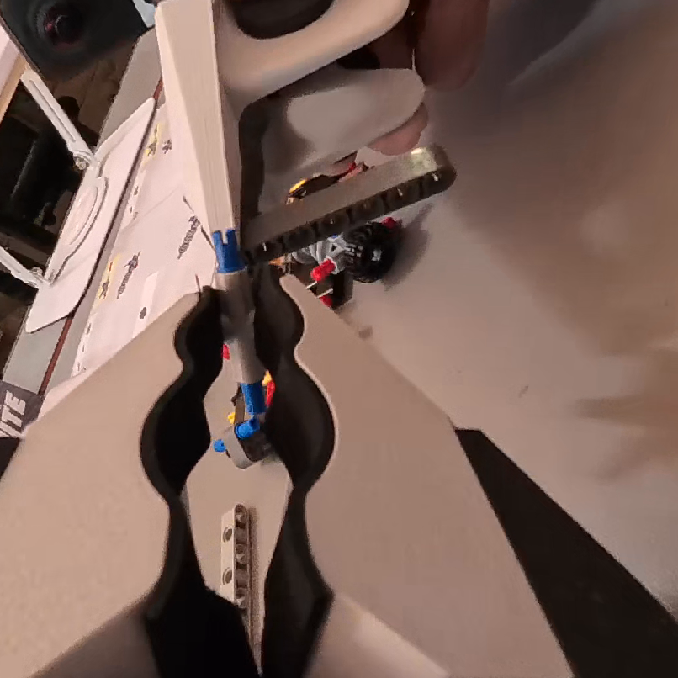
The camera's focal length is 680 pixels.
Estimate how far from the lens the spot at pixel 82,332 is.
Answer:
around 48.6 centimetres
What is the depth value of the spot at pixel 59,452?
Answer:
around 8.7 centimetres
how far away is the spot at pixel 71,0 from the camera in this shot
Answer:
around 24.1 centimetres
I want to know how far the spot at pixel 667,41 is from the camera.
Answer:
around 20.1 centimetres
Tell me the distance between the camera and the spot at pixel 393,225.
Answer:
around 25.4 centimetres
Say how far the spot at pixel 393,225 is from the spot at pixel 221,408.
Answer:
around 10.9 centimetres
